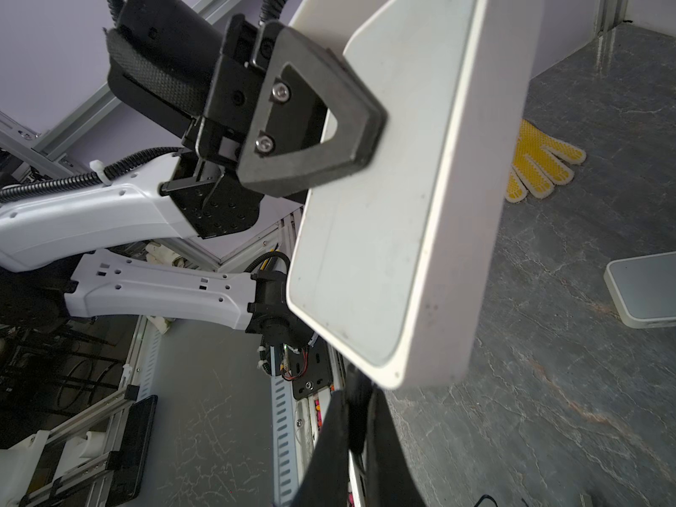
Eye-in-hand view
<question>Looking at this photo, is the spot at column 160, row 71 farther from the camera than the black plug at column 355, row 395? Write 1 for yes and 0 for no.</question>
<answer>1</answer>
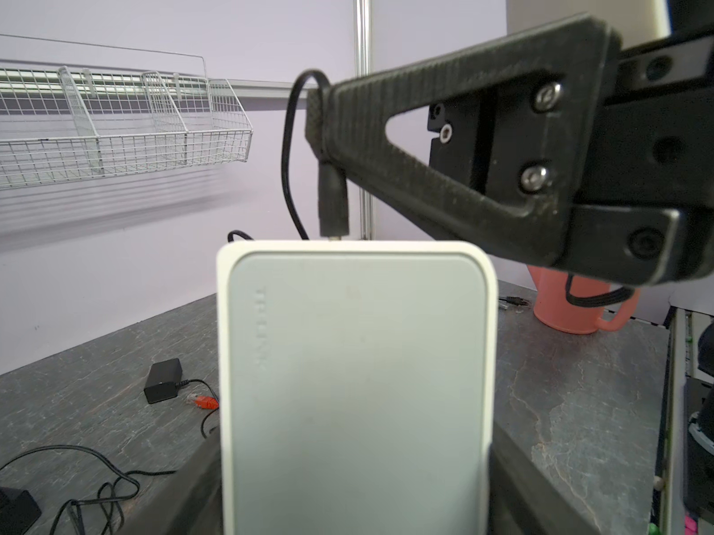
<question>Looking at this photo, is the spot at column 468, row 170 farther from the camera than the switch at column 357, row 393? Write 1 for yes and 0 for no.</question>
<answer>1</answer>
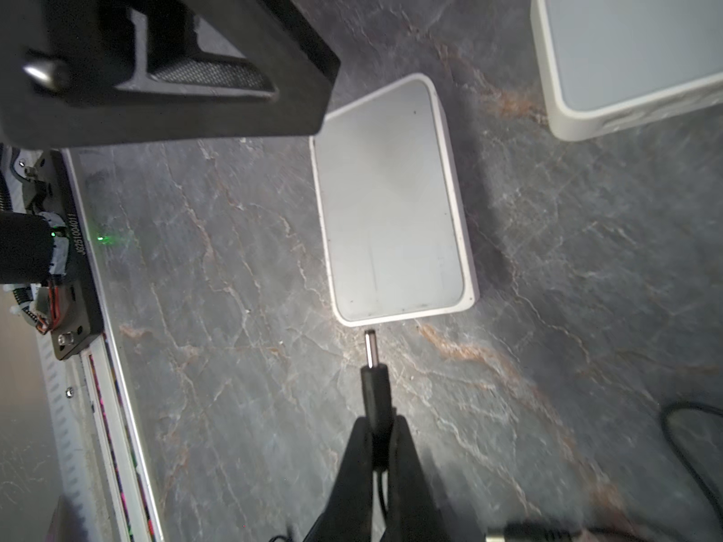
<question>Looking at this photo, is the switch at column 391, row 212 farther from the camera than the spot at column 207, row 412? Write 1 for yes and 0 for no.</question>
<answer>0</answer>
